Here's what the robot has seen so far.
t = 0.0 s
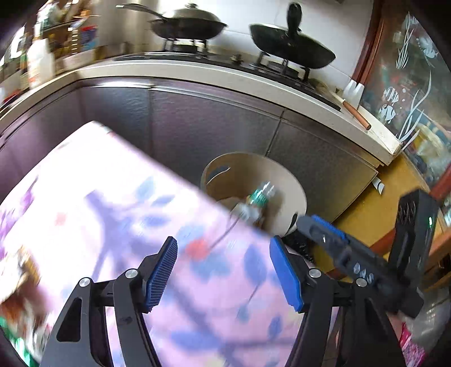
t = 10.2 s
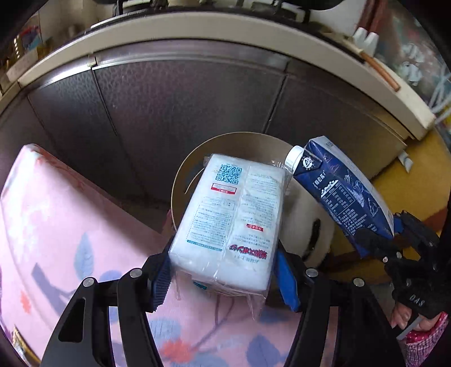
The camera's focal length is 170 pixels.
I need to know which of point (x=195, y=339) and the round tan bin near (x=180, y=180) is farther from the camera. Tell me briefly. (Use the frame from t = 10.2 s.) The round tan bin near (x=180, y=180) is more distant.
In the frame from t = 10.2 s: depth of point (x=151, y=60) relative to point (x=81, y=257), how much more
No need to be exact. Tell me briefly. Point (x=151, y=60) sits 106 mm further back.
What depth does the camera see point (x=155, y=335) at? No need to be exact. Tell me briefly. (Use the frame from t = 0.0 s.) The depth is 120 mm.
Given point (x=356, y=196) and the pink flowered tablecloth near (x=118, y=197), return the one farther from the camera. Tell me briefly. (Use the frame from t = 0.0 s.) Point (x=356, y=196) is further.
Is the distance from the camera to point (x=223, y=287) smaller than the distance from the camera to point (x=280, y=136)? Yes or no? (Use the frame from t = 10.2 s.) Yes
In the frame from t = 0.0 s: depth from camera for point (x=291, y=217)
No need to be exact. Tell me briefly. Looks like 354 mm.
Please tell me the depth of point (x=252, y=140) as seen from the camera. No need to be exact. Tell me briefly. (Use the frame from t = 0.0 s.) The camera is 454 mm from point (x=252, y=140).
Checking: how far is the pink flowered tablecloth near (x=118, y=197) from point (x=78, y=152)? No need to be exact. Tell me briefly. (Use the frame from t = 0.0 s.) Close to 163 mm.
